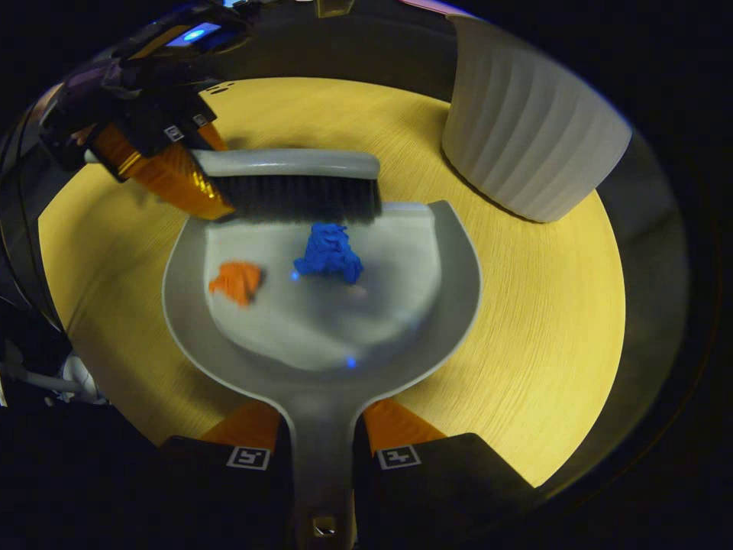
Q1. Checking: how far is the orange paper wad at 237,280 from my camera right now? [meters] Answer in a sentence.
A1. The distance between the lens and the orange paper wad at 237,280 is 0.151 metres.

Q2. What's the range from the camera to the blue paper wad at 327,253? [meters] Answer in a sentence.
A2. The distance from the camera to the blue paper wad at 327,253 is 0.161 metres.

Q3. The blue paper wad at 327,253 is how far from the broom at 296,182? [meters] Answer in a sentence.
A3. The vector from the broom at 296,182 to the blue paper wad at 327,253 has a length of 0.059 metres.

